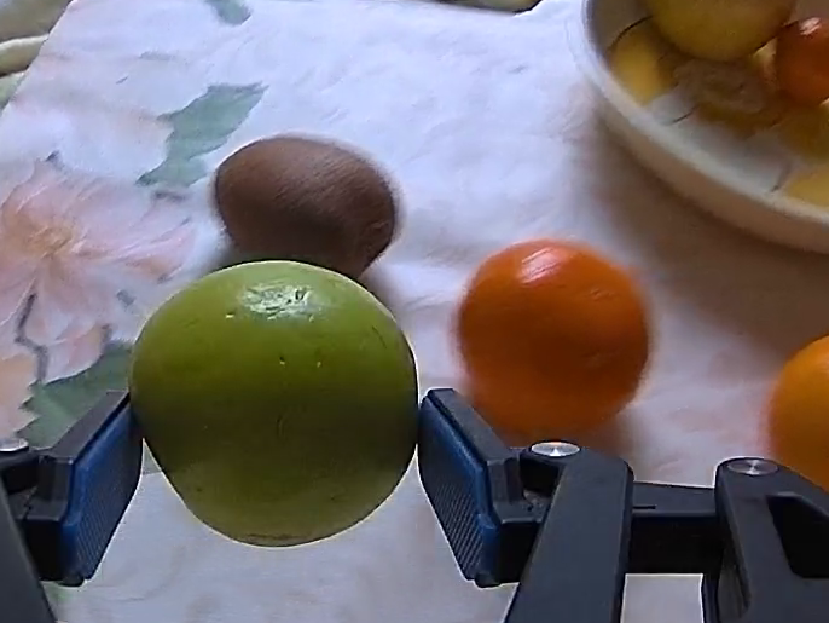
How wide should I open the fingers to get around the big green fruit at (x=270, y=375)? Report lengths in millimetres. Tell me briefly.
About 43 millimeters, judging by the image.
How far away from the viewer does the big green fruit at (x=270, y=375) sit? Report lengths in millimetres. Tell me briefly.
It's roughly 130 millimeters from the lens.
